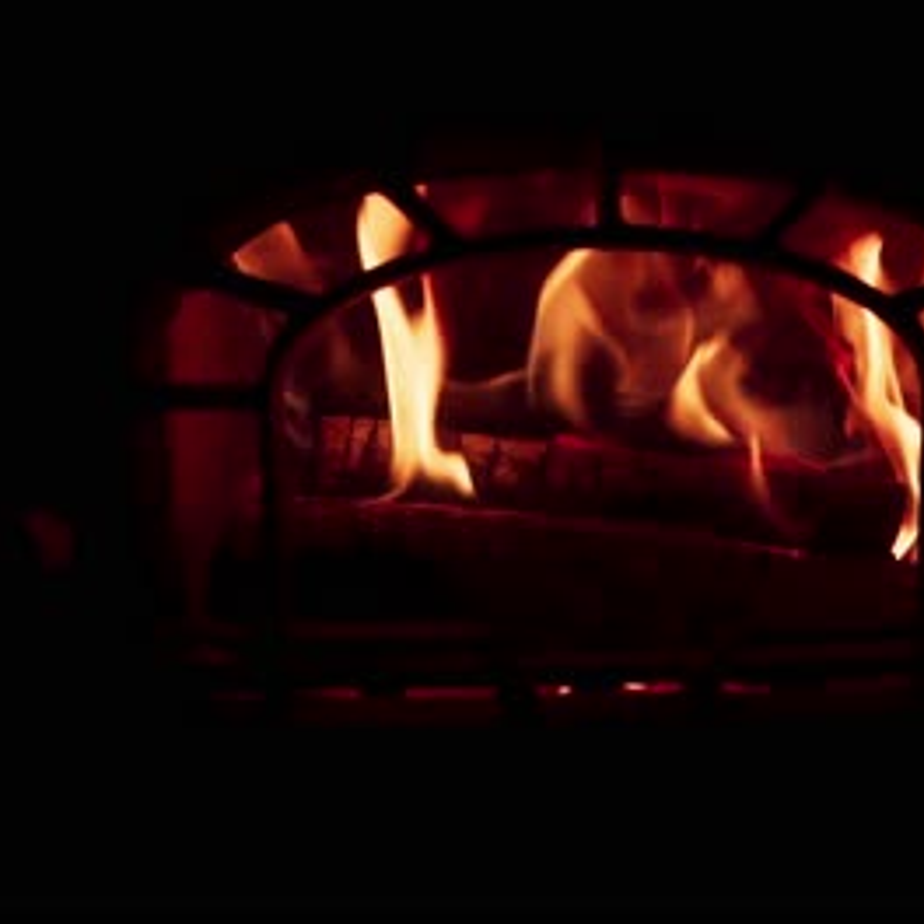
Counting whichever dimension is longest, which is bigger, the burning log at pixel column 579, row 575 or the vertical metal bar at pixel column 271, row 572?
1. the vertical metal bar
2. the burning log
2
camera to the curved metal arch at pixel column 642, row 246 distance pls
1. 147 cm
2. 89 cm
2
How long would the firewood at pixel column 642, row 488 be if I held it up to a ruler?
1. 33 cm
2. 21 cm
1
